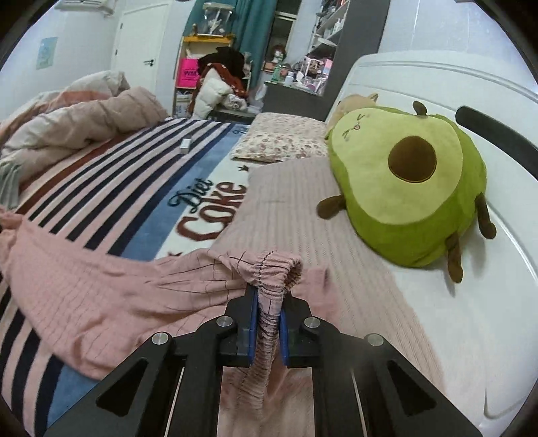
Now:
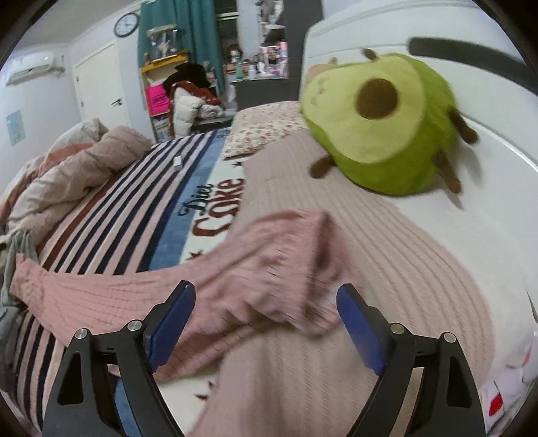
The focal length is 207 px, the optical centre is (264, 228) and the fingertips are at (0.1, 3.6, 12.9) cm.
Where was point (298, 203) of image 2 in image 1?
[295, 237]
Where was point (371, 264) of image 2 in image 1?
[350, 328]
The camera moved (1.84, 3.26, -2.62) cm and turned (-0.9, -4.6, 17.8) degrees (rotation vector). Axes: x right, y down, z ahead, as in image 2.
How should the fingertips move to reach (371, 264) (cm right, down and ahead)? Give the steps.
Same point in image 1: (350, 328)
Lens distortion: too large to triangulate
Depth by eye ≈ 19.4 cm
Right of the camera ≈ 11.2 cm
Down from the camera ≈ 3.8 cm
Offset = (right, down, depth) - fingertips = (11.2, 3.8, 19.4) - (0.1, 3.6, 12.9) = (11.1, 0.2, 6.5) cm
If I closed now, would that point be between the fingertips? no
